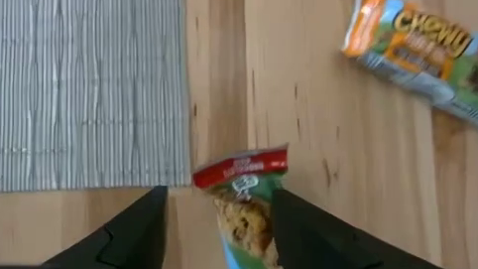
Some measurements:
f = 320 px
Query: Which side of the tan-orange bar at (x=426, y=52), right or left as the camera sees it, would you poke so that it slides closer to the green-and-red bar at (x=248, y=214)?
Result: right
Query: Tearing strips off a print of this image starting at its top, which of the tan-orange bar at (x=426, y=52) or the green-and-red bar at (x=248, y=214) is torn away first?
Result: the tan-orange bar
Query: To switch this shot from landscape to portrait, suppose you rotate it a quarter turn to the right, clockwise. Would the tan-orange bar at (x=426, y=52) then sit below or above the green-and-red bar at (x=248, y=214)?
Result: below
